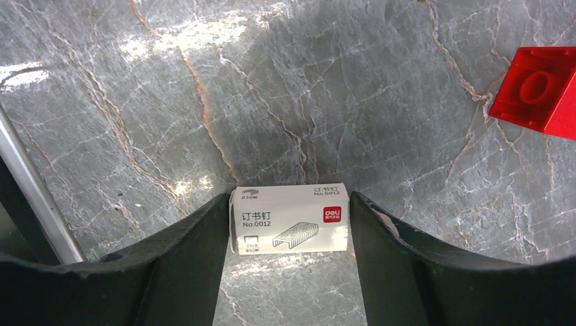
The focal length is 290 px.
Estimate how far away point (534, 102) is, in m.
0.118
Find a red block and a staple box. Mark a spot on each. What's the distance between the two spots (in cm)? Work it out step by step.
Red block: at (536, 92), depth ≈ 11.9 cm
Staple box: at (291, 221), depth ≈ 13.8 cm
Gap across the image ≈ 11.5 cm
Depth gap = 13.8 − 11.9 = 1.9 cm
Total distance = √(gap across the image² + depth gap²) = √(11.5² + 1.9²) = 11.7 cm
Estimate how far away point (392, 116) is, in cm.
13.8
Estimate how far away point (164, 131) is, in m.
0.137
